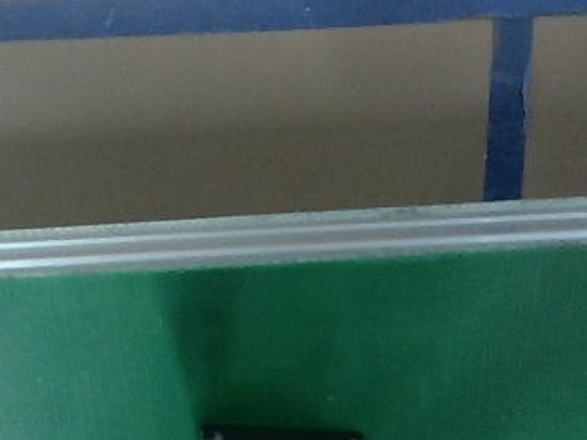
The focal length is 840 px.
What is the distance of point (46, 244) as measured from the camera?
157 mm

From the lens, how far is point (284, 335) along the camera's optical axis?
0.518 feet

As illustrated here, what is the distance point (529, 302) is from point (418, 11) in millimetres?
87

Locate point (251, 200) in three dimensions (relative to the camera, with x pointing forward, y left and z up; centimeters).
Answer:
(22.1, 1.1, 0.5)

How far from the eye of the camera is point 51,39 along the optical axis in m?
0.21

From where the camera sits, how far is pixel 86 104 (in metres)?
0.21

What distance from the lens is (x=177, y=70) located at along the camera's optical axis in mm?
212

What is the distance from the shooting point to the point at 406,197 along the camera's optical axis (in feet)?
0.73

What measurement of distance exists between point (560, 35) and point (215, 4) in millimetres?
86

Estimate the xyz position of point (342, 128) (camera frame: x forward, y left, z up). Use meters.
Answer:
(0.218, -0.012, 0.024)

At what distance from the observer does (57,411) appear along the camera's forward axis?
159mm

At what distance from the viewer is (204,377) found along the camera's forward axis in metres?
0.16

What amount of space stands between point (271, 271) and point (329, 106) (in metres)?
0.07

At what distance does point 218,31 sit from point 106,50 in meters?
0.03

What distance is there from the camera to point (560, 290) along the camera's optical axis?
6.24 inches

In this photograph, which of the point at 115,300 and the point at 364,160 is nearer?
the point at 115,300

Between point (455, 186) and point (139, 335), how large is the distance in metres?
0.10

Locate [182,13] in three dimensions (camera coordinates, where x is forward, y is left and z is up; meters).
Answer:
(0.209, 0.028, 0.051)

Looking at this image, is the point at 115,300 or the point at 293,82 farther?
the point at 293,82

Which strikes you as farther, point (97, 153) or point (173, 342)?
point (97, 153)

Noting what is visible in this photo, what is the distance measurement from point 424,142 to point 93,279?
0.337ft
